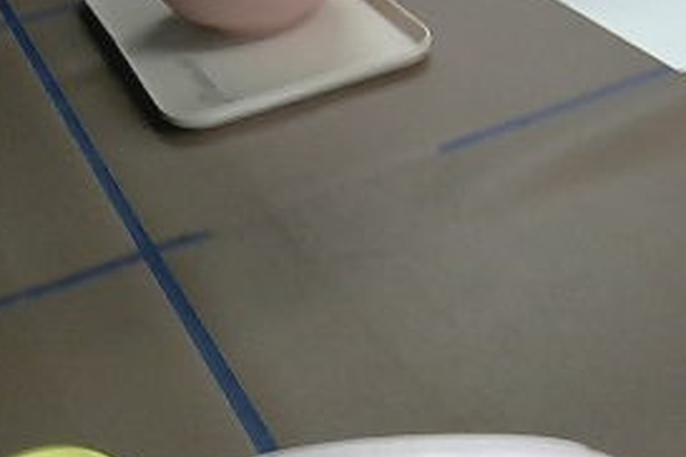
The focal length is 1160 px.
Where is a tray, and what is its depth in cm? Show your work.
Position in the image: (204, 76)
Opposite edges: (117, 45), (429, 52)
Span in pixels = √((429 - 117)² + (52 - 45)²) = 312 px
Actual span ≈ 26.2 cm
Distance = focal length × actual span / span in pixels = 1160 × 26.2 / 312 = 97.4 cm
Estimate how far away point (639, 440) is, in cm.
54.6
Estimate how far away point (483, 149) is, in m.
0.776
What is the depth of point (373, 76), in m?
0.877
